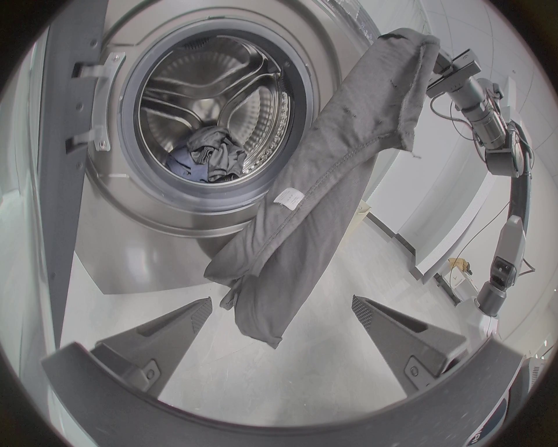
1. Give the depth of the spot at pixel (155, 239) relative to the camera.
About 243mm.
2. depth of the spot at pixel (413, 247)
About 1840mm.
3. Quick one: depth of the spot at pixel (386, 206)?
About 2015mm.
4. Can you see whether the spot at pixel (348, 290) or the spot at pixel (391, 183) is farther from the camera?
The spot at pixel (391, 183).
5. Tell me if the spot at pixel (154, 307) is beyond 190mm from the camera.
Yes.
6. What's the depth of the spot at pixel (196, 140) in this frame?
About 330mm.
